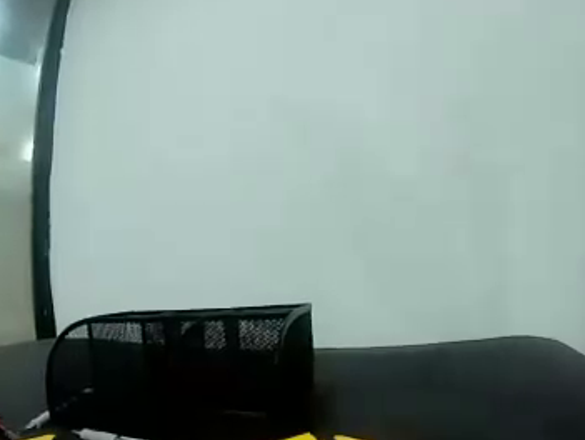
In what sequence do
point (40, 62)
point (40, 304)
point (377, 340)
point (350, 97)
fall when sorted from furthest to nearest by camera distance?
point (40, 62)
point (40, 304)
point (350, 97)
point (377, 340)

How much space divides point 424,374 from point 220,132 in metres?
0.597

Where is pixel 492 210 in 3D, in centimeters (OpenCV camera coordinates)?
(34.3, -3.0, 52.9)

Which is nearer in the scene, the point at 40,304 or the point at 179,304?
the point at 179,304

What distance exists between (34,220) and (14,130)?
0.328 meters

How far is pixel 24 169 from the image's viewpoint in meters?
0.899

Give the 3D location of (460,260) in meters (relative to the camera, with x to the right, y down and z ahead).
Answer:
(0.286, 0.054, 0.542)

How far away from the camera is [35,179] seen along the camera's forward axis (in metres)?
0.929

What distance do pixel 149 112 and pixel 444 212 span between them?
27.86 inches

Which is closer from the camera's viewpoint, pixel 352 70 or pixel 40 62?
pixel 352 70

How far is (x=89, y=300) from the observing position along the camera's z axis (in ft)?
2.690

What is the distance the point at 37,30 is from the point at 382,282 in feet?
4.823

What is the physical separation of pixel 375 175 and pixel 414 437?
0.459 meters

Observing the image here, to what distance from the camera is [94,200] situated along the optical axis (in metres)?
0.854

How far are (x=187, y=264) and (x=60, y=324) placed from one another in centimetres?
53.4

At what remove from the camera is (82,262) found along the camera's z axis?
2.773 ft

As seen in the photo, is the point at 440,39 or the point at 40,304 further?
the point at 40,304

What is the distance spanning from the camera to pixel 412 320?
558 mm

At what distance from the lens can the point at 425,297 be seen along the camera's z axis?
55.6 cm

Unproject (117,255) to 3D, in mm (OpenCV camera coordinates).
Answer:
(-434, 82, 798)

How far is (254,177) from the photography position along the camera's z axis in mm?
690

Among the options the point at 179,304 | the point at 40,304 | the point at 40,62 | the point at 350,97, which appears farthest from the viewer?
the point at 40,62

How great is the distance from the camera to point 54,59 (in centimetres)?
102.9
